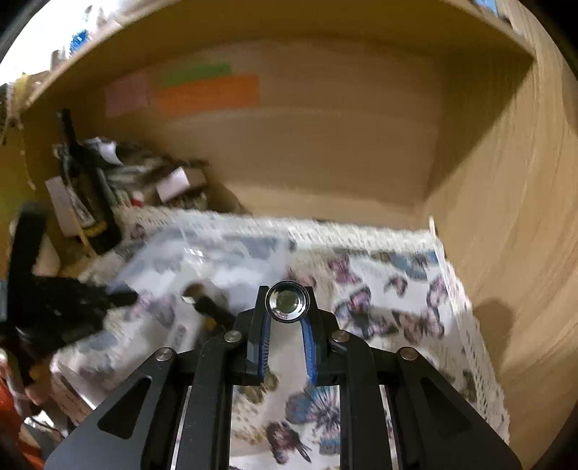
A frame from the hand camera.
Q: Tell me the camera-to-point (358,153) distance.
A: 0.349 meters
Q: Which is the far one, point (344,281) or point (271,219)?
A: point (271,219)
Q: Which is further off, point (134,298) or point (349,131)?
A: point (349,131)
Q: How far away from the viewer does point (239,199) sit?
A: 0.441 meters
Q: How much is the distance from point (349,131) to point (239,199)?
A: 0.248 meters
